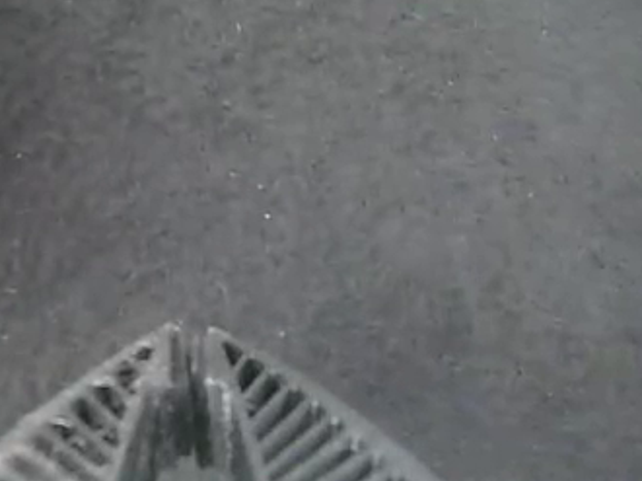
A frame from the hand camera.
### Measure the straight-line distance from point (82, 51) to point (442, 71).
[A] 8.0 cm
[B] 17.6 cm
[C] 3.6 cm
A

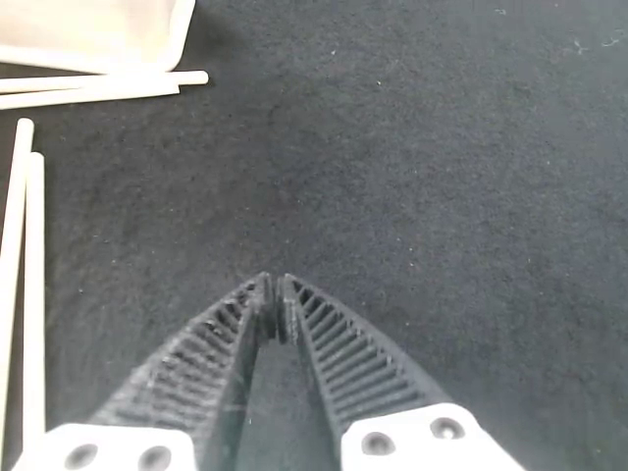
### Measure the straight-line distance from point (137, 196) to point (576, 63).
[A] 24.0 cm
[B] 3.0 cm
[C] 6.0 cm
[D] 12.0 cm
A

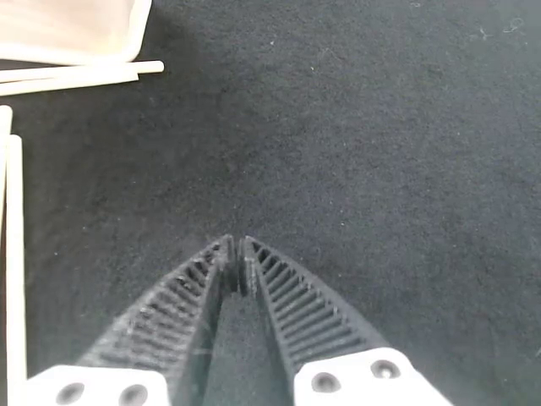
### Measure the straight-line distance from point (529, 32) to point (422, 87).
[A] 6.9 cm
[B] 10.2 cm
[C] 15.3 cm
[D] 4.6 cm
B

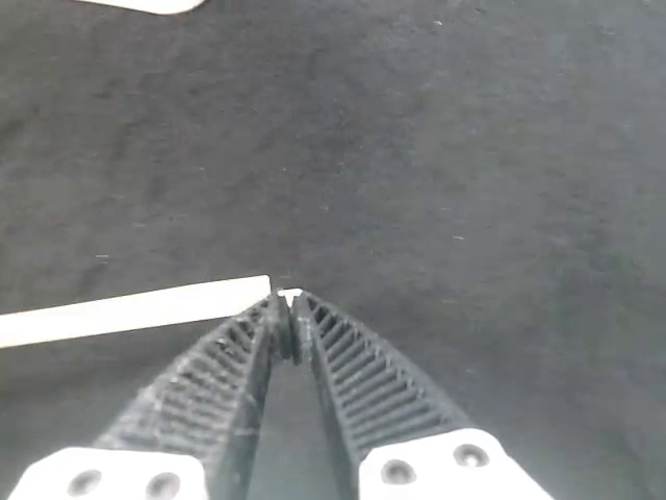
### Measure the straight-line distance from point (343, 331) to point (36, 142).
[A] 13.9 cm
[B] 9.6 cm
A

